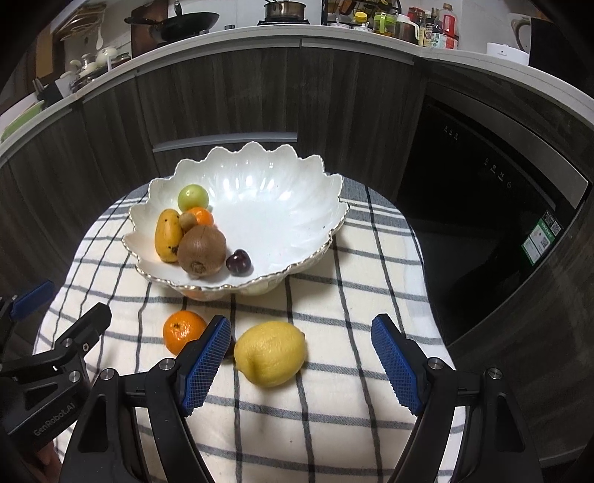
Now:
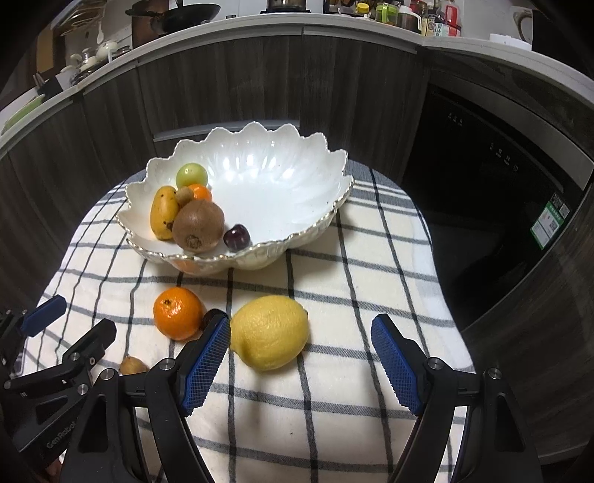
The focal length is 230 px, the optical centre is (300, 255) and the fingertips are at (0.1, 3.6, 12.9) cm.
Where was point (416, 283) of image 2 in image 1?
[406, 303]
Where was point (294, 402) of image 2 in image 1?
[293, 414]
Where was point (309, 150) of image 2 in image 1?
[306, 172]
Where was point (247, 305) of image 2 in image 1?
[251, 331]
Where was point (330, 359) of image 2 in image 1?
[326, 375]
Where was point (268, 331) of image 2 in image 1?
[270, 355]
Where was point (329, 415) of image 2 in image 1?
[324, 425]
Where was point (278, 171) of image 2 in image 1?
[276, 192]
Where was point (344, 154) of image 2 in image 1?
[340, 178]
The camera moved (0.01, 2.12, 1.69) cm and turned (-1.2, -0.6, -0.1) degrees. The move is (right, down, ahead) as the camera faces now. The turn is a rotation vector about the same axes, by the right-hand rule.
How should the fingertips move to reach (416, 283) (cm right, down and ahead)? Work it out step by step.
Match in image 1: (406, 303)
Lens distortion: too large to triangulate
Depth by eye ≈ 22.7 cm
Right of the camera ≈ 12.7 cm
Down from the camera ≈ 3.0 cm
From the fingertips = (right, down, depth) − fingertips = (12.7, 3.0, 22.7) − (0.1, 3.6, 12.9) = (12.6, -0.6, 9.8) cm
Would the fingertips close on that exact spot? no
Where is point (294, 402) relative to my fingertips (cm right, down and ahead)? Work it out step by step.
Match in image 1: (293, 414)
Lens distortion: too large to triangulate
Depth by eye ≈ 15.3 cm
Right of the camera ≈ -0.5 cm
Down from the camera ≈ 11.5 cm
From the fingertips = (right, down, depth) − fingertips = (-0.5, 11.5, 15.3) − (0.1, 3.6, 12.9) = (-0.6, 7.9, 2.4) cm
Would the fingertips close on that exact spot? no
